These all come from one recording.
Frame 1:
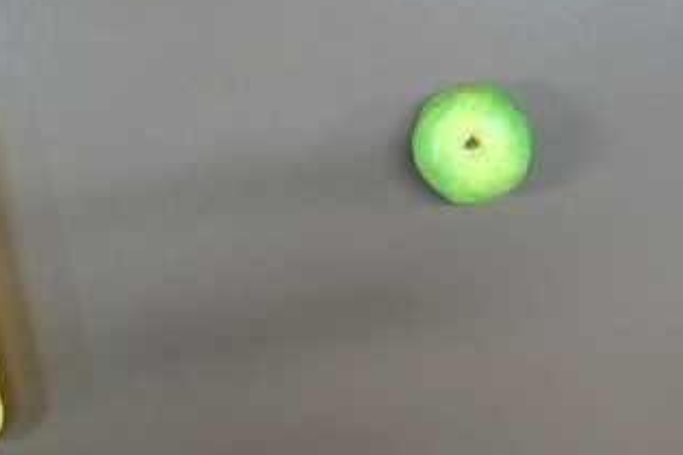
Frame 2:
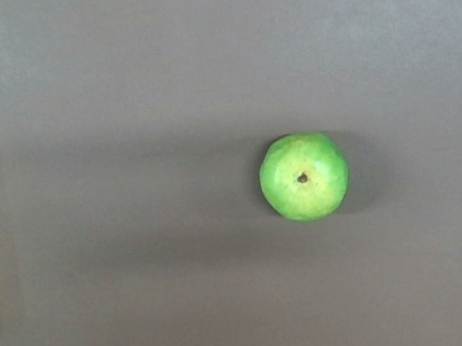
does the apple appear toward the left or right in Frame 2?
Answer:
right
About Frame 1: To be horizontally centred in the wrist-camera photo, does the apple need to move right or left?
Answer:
left
